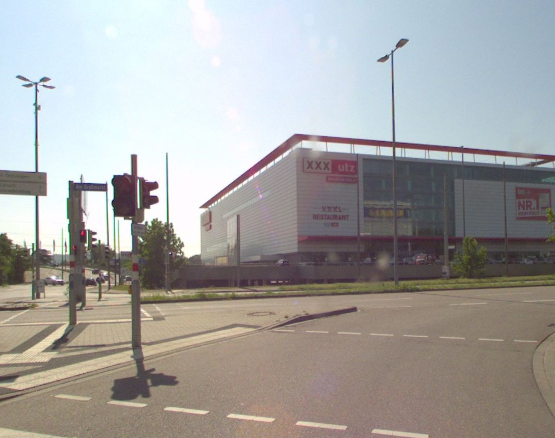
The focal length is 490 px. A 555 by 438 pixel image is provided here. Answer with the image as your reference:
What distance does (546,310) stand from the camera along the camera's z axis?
13695 millimetres

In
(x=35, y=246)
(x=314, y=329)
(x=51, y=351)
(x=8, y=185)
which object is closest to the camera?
(x=51, y=351)

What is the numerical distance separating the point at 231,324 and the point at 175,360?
3.94 m

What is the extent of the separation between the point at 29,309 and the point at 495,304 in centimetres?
1689

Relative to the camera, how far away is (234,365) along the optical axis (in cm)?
717

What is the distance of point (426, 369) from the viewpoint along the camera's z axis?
6.81m

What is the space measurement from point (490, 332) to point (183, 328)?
672 centimetres

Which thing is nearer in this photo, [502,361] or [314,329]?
[502,361]

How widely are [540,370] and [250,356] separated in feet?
14.0

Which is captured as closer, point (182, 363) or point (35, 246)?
point (182, 363)

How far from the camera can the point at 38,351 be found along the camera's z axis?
8505 millimetres

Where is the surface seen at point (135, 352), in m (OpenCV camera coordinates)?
(-2.41, 2.25, 8.27)

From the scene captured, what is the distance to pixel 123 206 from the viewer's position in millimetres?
8932

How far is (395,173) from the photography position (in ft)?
83.1

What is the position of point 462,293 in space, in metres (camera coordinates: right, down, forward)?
(7.98, 3.23, 21.11)

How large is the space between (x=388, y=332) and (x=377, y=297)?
391 inches

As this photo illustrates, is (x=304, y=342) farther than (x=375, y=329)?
No

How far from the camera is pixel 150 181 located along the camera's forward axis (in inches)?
374

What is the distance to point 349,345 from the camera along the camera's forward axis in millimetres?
8967

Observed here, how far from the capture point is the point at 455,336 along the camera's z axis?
31.8 ft

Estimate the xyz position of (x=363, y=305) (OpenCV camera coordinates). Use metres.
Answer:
(2.86, 2.86, 16.19)

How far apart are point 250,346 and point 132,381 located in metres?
3.00

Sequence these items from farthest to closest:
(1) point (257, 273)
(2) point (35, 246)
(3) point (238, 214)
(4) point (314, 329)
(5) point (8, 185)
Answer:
(1) point (257, 273) → (3) point (238, 214) → (2) point (35, 246) → (4) point (314, 329) → (5) point (8, 185)
